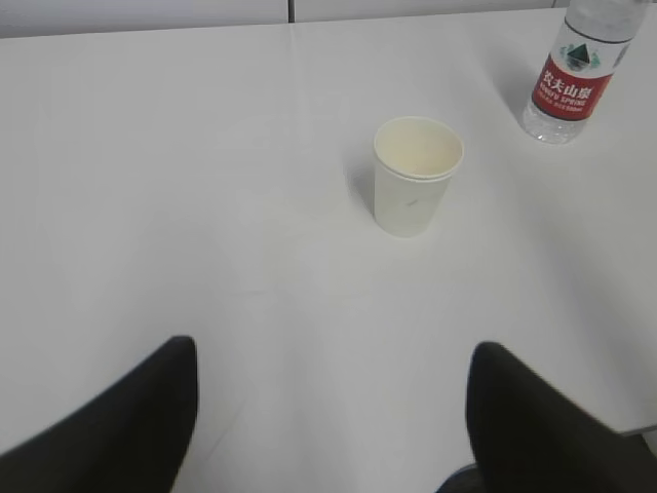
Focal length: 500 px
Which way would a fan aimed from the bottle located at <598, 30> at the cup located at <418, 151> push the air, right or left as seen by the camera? Left.
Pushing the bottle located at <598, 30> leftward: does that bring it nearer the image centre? Yes.
